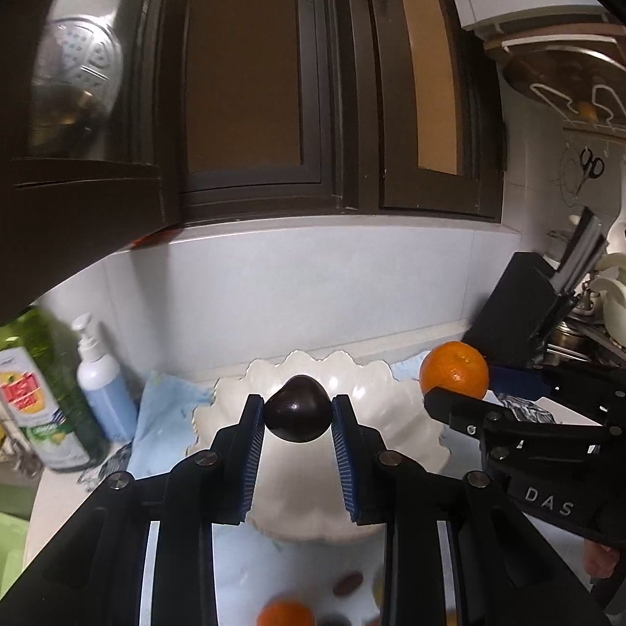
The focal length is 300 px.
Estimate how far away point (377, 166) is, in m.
0.417
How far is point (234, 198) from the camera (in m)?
0.452
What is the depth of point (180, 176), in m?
0.412
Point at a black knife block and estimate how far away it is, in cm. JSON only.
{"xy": [528, 308], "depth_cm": 35.2}
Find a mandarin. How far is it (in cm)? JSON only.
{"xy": [454, 370], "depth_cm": 14.4}
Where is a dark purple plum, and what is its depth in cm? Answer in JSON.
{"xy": [299, 417], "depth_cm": 11.3}
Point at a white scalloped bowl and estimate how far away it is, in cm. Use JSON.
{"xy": [402, 429], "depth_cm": 33.6}
